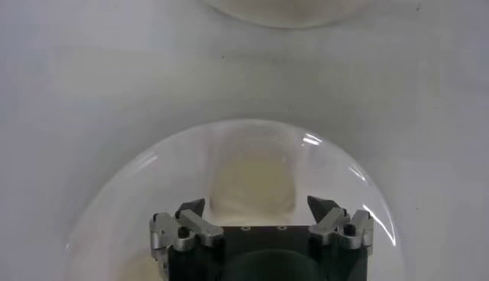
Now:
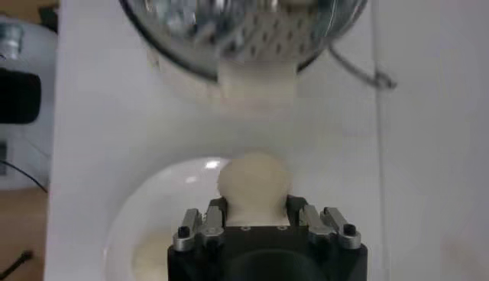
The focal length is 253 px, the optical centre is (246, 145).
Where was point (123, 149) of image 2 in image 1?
[94, 101]
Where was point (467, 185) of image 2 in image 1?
out of view
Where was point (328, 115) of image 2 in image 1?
[442, 56]
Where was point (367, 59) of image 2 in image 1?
out of view
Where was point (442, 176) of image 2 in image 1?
out of view
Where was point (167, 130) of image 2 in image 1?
[174, 71]
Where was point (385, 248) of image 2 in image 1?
out of view
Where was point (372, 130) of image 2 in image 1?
out of view
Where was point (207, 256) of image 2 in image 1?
on the gripper
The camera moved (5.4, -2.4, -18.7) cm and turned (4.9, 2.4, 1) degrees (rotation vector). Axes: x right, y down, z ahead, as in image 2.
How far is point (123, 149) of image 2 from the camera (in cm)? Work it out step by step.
In image 1: (94, 101)
Lens distortion: small
Corrected for the turn = (94, 101) rotated by (-4.9, -2.4, -1) degrees = (80, 125)
Shift in x = 80 - 123 = -43 px
Pixels from centre = 80 - 246 = -166 px
Depth = (focal length · move right - pixels from centre · move ahead) / shift = (253 · 5.4 - (-166) · (-18.7)) / (-43) = (1366.2 - 3104.2) / (-43) = -1738 / (-43) = 40.4 cm
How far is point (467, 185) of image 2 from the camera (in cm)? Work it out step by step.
In image 1: out of view, so can't triangulate
Depth ≈ 54.8 cm
